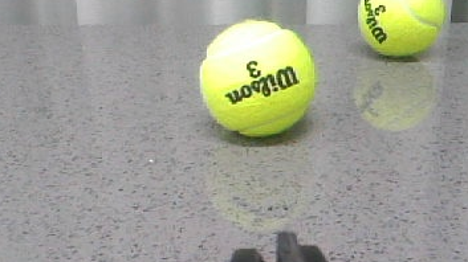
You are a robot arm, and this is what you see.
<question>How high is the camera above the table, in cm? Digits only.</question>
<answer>15.6</answer>
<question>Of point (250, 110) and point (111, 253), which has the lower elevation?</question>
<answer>point (111, 253)</answer>
